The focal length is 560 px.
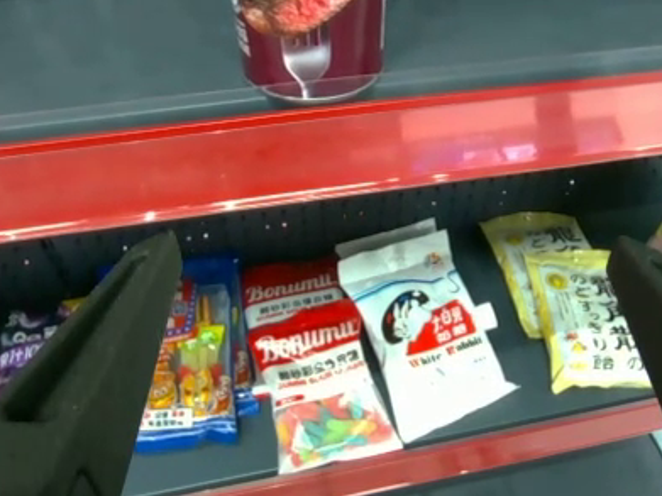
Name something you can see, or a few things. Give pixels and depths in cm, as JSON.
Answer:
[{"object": "snack bags", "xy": [425, 329], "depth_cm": 60.4}]

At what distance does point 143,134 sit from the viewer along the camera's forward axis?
0.758 feet

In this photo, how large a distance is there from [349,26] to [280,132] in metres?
0.051

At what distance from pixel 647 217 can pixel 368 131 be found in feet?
2.265

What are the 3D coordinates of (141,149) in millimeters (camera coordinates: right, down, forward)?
(-77, -40, 232)

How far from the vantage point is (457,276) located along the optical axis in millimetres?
648

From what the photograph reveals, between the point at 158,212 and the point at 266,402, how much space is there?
395mm

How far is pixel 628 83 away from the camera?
9.77 inches

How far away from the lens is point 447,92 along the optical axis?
0.241 m

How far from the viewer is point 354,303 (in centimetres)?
63.1

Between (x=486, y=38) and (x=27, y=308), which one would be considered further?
(x=27, y=308)

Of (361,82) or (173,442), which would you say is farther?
(173,442)

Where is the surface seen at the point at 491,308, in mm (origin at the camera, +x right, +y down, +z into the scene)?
(189, 72, 634)

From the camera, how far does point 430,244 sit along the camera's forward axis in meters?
0.668

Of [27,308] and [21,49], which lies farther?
[27,308]

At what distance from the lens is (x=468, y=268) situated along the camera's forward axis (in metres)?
0.709

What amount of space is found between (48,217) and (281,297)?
0.446m

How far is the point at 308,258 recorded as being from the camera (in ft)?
2.458
